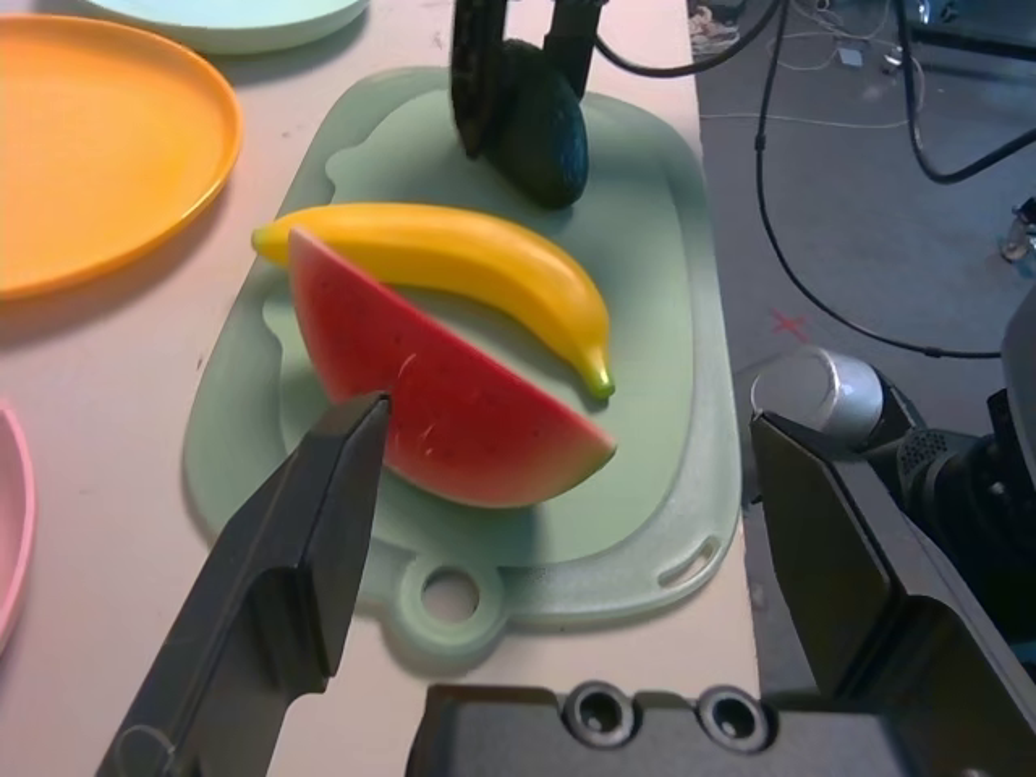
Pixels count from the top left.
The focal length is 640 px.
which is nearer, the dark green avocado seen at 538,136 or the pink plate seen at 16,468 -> pink plate
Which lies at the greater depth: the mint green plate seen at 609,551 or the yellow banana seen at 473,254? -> yellow banana
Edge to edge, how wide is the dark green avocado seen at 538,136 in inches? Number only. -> 1.8
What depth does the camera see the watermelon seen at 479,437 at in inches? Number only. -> 7.1
